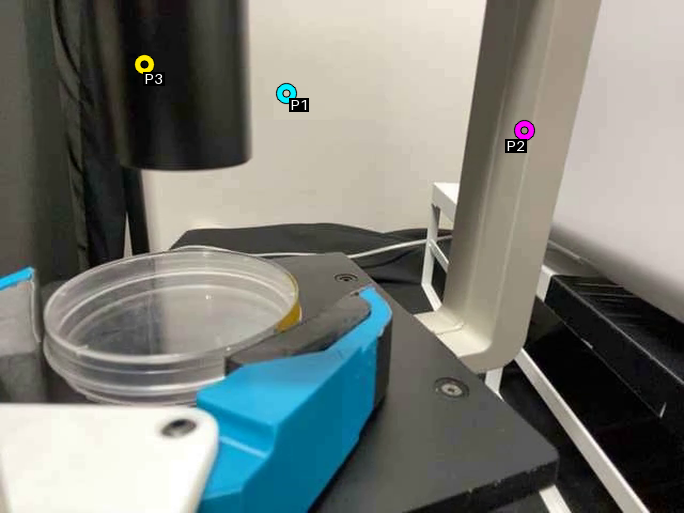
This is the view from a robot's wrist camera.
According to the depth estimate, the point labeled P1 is 843 mm from the camera.
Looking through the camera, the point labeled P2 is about 191 mm away.
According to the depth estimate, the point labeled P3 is 118 mm from the camera.
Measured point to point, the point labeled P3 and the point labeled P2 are 141 mm apart.
